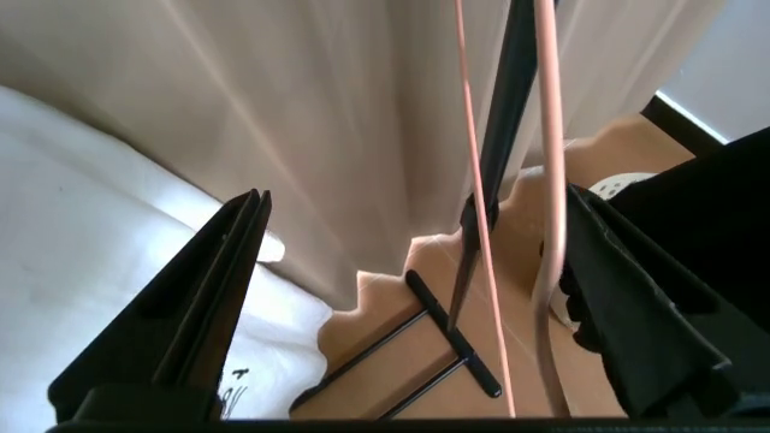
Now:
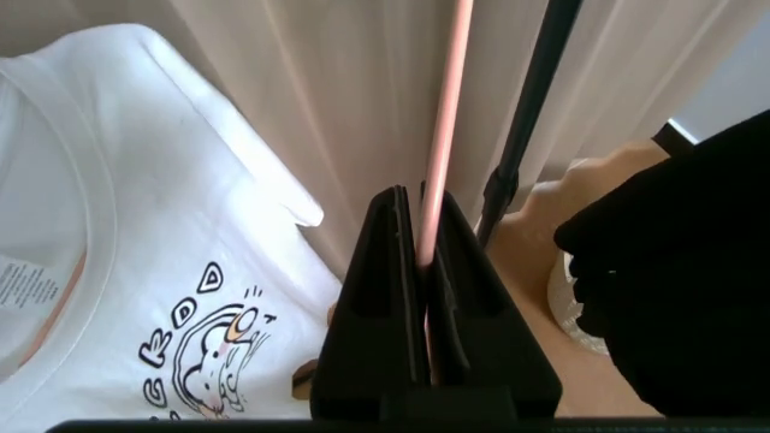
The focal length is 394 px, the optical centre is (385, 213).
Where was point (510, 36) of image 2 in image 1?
[475, 28]
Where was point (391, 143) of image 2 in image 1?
[355, 159]
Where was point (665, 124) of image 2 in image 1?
[653, 97]
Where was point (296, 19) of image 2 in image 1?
[217, 38]
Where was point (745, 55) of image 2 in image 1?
[731, 18]
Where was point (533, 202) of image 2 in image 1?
[520, 190]
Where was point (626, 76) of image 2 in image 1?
[607, 53]
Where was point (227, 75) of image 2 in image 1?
[135, 117]
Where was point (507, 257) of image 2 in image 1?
[499, 252]
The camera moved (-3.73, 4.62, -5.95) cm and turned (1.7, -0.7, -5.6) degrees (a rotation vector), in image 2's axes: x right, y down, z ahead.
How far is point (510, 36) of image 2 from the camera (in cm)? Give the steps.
Same point in image 1: (475, 28)
Lens distortion: small
Without the rotation = (475, 28) rotated by (-1.7, 0.7, 5.6) degrees = (496, 51)
Shift in y = 51 - 36 = 15 px
Pixels from centre = 51 - 213 = -162 px
Depth = (focal length * move down - pixels from centre * move ahead) / shift = (394 * 4.62 - (-162) * (-5.95)) / 15 = (1820.28 - 963.9) / 15 = 856.38 / 15 = 57.1 cm
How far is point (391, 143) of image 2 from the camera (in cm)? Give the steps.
Same point in image 1: (355, 159)
Lens distortion: small
Without the rotation = (355, 159) rotated by (-1.7, 0.7, 5.6) degrees = (365, 168)
Shift in x = 365 - 391 = -26 px
Pixels from centre = 365 - 385 = -20 px
Depth = (focal length * move right - pixels from centre * move ahead) / shift = (394 * (-3.73) - (-20) * (-5.95)) / (-26) = (-1469.62 - 119) / (-26) = -1588.62 / (-26) = 61.1 cm
